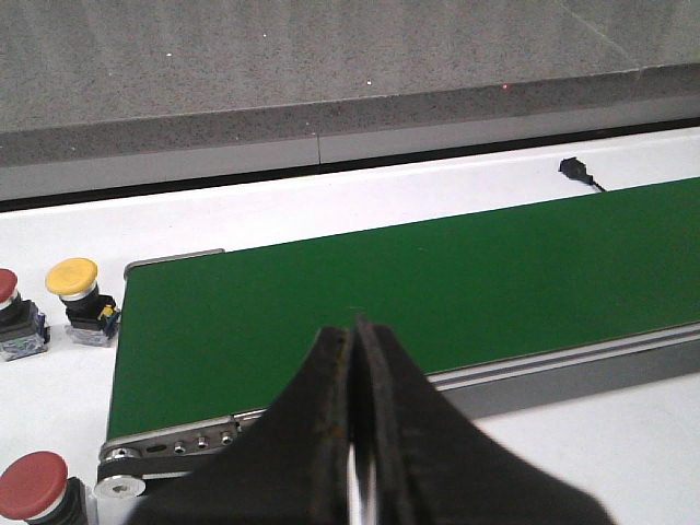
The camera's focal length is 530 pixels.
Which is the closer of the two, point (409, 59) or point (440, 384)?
point (440, 384)
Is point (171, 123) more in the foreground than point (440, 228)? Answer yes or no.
no
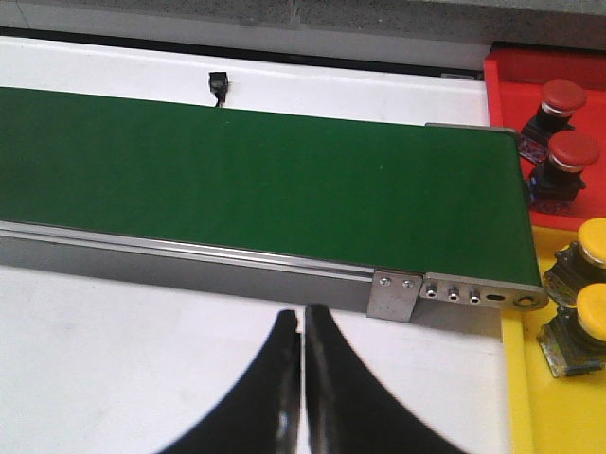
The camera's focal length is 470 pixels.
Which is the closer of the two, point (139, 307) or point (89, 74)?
point (139, 307)
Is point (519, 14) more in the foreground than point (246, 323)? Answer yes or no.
no
